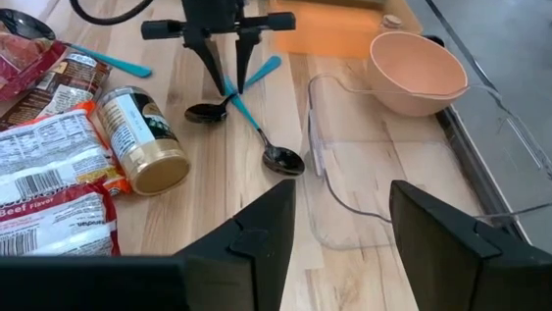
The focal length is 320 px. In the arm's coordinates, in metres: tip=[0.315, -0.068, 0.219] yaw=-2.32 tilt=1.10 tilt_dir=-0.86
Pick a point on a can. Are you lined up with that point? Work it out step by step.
Can: at (149, 152)
Spot straight below the gripper: below the picture
Error right in the picture ≈ -0.133 m
Error up in the picture ≈ 0.130 m
Picture right, in the arm's axes = (cos(yaw), sin(yaw)) = (cos(-2.32), sin(-2.32)) = (-0.681, -0.732)
Picture up, in the arm's axes = (-sin(yaw), cos(yaw)) = (0.732, -0.681)
Move = error right · picture right + error up · picture up = -0.133 · (-0.681, -0.732) + 0.130 · (0.732, -0.681) = (0.186, 0.009) m
Goal = tip + move = (0.315, -0.068) + (0.186, 0.009) = (0.501, -0.059) m
Distance to move = √(0.186² + 0.009²) = 0.186 m
Lined up (within 0.02 m)? 0.186 ≥ 0.02, so no
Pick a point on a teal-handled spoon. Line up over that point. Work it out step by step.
Teal-handled spoon: at (281, 160)
Spot straight below the gripper: below the picture
Error right in the picture ≈ -0.004 m
Error up in the picture ≈ 0.169 m
Picture right, in the arm's axes = (cos(yaw), sin(yaw)) = (cos(-2.32), sin(-2.32)) = (-0.681, -0.732)
Picture up, in the arm's axes = (-sin(yaw), cos(yaw)) = (0.732, -0.681)
Move = error right · picture right + error up · picture up = -0.004 · (-0.681, -0.732) + 0.169 · (0.732, -0.681) = (0.126, -0.112) m
Goal = tip + move = (0.315, -0.068) + (0.126, -0.112) = (0.441, -0.180) m
Distance to move = √(0.126² + (-0.112)²) = 0.169 m
Lined up before the move (within 0.02 m)? 0.169 ≥ 0.02, so no
